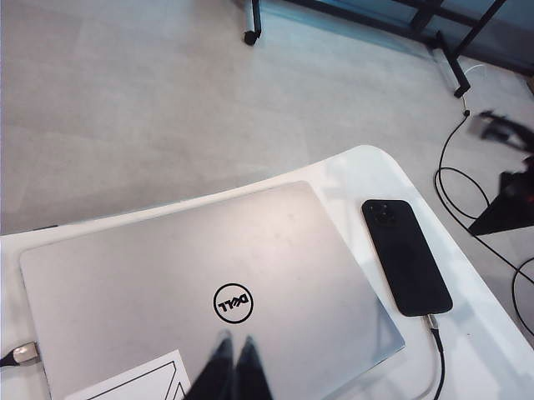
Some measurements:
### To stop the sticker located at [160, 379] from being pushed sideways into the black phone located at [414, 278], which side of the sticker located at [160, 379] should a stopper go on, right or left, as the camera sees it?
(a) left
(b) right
(b) right

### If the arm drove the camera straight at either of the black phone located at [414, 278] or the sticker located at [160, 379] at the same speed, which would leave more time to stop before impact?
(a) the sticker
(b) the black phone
(b) the black phone

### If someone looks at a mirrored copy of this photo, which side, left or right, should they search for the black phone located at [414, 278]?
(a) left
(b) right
(a) left

